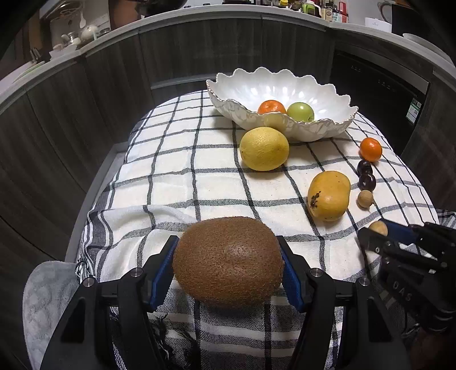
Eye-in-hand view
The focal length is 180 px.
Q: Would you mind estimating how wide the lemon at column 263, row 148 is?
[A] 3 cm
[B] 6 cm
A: [B]
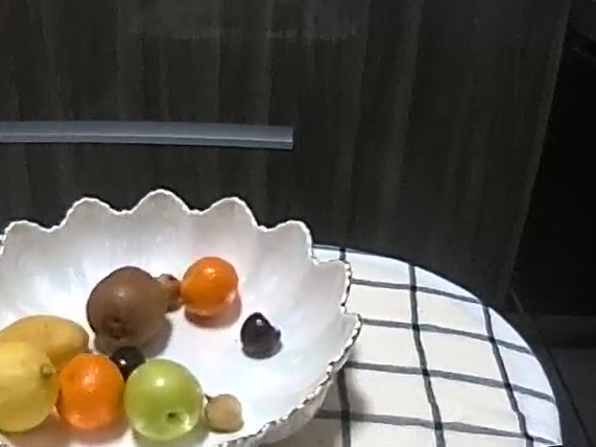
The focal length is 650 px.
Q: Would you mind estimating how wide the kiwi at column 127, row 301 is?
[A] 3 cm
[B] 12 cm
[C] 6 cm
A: [C]
